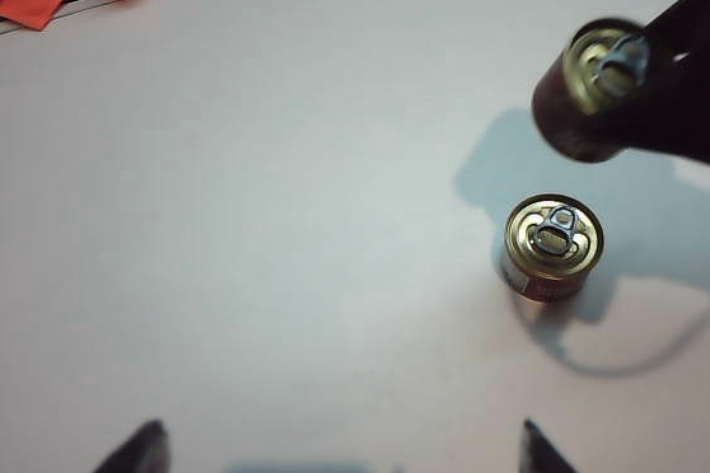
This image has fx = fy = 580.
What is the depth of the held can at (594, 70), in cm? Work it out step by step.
Real span ≈ 6.1 cm
Edge pixels: (563, 155), (613, 20)
Span in the image = √((613 - 563)² + (155 - 20)²) = 144 px
Depth = focal length · real span / span in the image = 580 · 6.1 / 144 = 24.6 cm
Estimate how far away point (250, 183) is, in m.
0.401
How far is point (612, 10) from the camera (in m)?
0.457
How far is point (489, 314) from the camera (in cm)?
34.3
